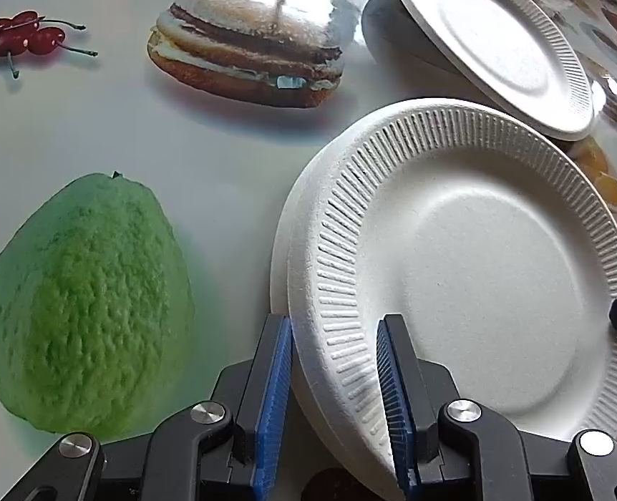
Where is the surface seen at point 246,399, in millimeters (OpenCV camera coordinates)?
(-13, 30, 86)

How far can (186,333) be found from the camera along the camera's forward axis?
0.14m

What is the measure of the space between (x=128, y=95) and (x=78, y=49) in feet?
0.13

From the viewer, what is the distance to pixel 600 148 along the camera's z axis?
0.835ft

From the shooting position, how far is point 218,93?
0.17 metres

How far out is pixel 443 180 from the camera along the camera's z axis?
17.5cm

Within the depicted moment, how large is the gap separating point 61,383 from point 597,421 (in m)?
0.20

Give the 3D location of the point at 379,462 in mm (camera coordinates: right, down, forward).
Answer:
(19, 61, 115)

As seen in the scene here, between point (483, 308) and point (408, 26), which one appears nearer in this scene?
point (483, 308)

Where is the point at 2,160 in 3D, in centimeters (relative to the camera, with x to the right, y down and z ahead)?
(-11.6, -3.1, 13.5)

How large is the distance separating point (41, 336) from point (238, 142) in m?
0.10

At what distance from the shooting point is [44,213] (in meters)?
0.13

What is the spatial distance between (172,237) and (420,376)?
95 millimetres

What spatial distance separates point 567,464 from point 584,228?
158 mm

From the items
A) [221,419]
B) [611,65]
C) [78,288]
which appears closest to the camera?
[221,419]

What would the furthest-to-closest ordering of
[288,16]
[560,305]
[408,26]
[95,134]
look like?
[408,26]
[288,16]
[560,305]
[95,134]

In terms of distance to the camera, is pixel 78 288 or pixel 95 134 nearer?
pixel 78 288

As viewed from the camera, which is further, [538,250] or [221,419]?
[538,250]

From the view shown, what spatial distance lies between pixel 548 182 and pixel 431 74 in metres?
0.09

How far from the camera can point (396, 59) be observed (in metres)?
0.22

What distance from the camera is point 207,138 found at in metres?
0.17

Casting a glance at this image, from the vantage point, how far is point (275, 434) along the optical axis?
8.4cm

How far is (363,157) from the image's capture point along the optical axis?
15.3cm
